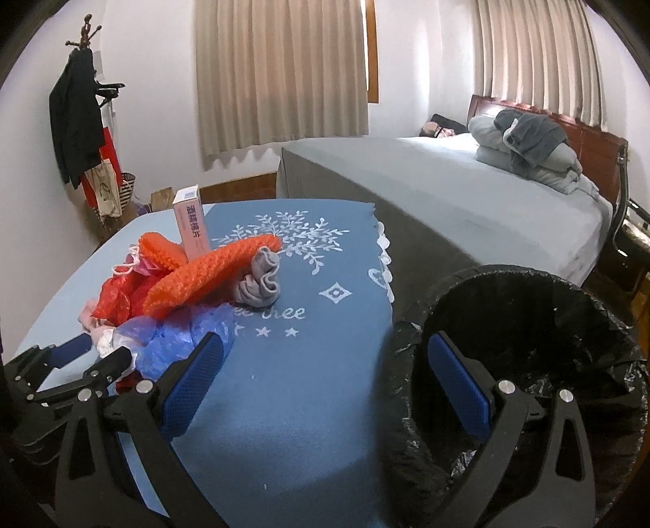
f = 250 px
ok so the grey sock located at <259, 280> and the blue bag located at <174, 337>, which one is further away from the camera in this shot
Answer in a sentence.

Of the grey sock located at <259, 280> and the blue bag located at <174, 337>, the more remote from the camera is the grey sock.

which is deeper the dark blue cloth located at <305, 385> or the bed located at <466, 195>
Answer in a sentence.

Measured from the camera, the farther of the dark blue cloth located at <305, 385> and the bed located at <466, 195> is the bed.

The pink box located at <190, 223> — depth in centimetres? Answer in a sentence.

The depth of the pink box located at <190, 223> is 25.2 centimeters.

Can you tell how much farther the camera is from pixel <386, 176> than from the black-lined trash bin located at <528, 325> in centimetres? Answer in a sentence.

Seen from the camera, pixel <386, 176> lies further off than the black-lined trash bin located at <528, 325> by about 55.2 centimeters.

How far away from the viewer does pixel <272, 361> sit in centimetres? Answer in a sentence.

Along the camera's viewing axis, pixel <272, 361> is 19.6 centimeters out.

